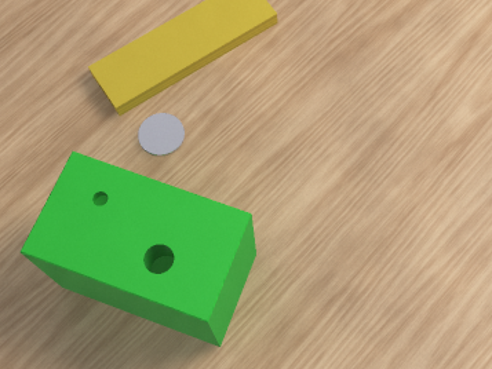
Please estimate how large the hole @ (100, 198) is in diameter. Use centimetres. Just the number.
0.6
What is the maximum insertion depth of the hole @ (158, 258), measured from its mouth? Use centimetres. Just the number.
1.7
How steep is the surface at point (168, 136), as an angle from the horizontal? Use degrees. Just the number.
0
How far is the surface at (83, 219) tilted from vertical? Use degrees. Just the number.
90
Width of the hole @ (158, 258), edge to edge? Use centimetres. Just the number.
1.2
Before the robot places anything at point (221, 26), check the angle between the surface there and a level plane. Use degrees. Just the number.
0
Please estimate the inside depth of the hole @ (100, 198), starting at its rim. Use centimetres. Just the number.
0.5
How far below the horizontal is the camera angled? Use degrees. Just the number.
69
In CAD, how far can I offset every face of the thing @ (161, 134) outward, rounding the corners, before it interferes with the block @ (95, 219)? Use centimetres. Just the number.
2.9
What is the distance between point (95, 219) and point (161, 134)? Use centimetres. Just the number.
8.6
